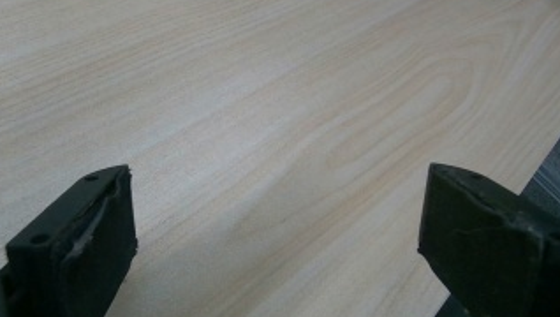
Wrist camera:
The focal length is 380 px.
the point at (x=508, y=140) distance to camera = 20.6 centimeters.
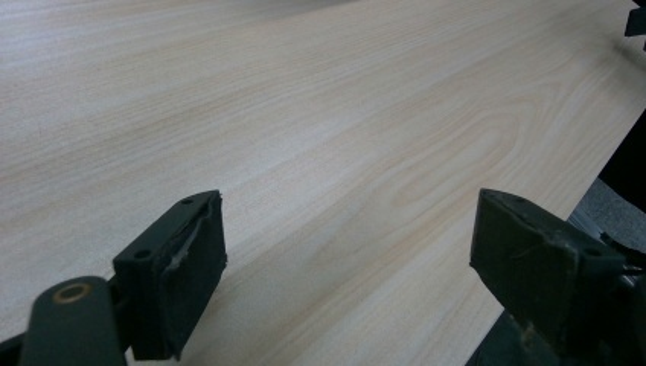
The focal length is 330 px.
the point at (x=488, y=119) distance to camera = 20.9 centimeters.
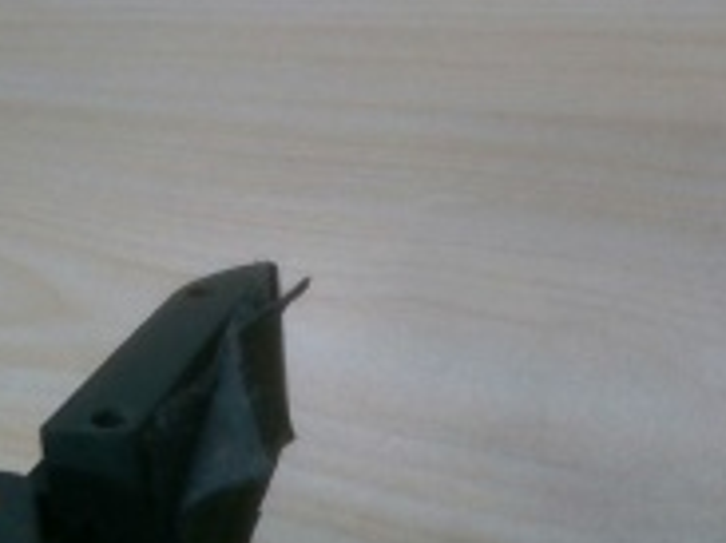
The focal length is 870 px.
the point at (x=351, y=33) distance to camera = 18.9 centimeters.
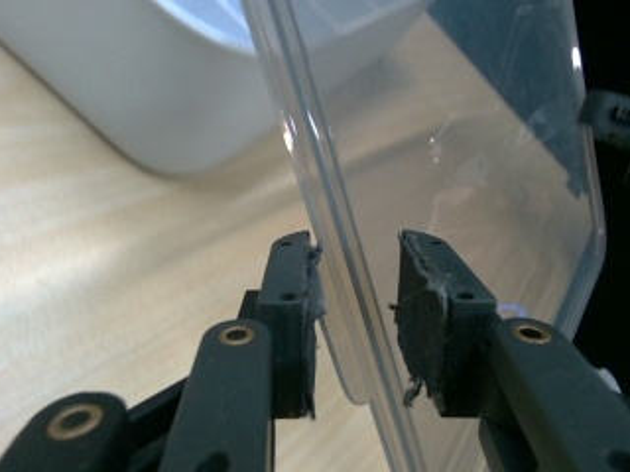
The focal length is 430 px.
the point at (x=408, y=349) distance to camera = 8.9 centimeters.
